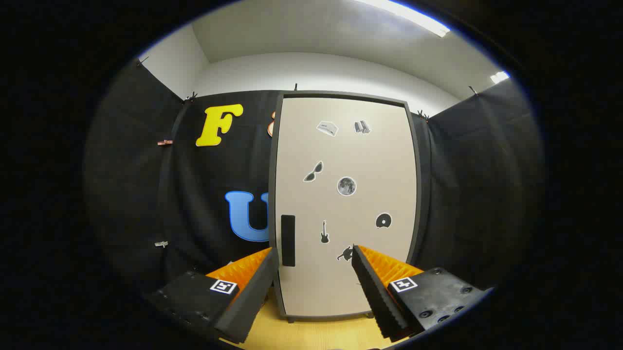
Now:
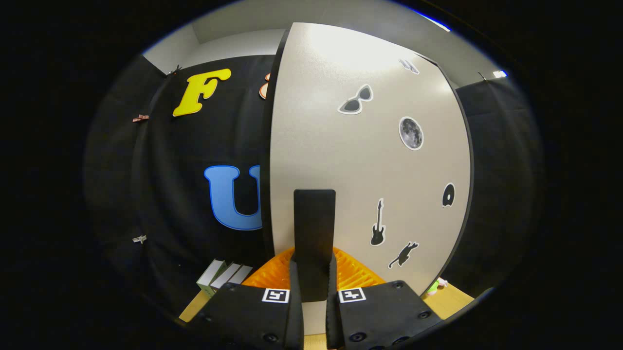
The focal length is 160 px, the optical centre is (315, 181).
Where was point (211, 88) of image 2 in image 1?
[227, 123]
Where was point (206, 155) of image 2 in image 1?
[226, 182]
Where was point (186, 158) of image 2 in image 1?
[209, 183]
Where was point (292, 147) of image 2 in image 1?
[283, 197]
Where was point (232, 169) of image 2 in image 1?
[247, 195]
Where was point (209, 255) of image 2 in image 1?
[223, 260]
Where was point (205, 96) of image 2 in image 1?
[223, 130]
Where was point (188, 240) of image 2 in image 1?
[207, 247]
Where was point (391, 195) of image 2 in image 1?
[335, 220]
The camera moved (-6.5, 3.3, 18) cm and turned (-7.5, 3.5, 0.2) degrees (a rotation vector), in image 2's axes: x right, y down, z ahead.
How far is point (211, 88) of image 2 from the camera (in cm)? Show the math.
In image 1: (227, 123)
Lens distortion: too large to triangulate
Depth by eye ≈ 51.4 cm
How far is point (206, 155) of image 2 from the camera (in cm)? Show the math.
In image 1: (226, 182)
Lens distortion: too large to triangulate
Depth by eye ≈ 54.4 cm
